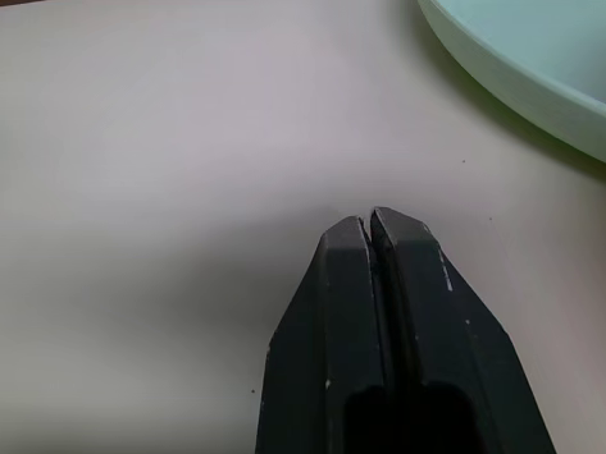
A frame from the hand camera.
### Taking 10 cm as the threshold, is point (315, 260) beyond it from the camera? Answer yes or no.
no

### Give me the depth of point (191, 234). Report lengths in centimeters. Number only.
11.8

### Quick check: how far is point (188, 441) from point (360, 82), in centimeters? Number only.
11.1

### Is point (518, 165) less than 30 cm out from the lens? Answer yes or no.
yes

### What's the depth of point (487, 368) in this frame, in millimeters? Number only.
62

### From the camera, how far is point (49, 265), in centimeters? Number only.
11.4

